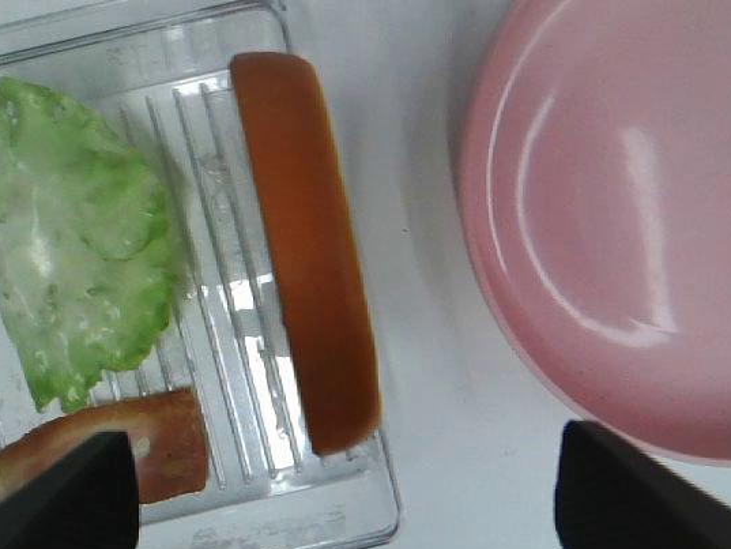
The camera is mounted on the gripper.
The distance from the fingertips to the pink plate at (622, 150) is 8.0 inches.
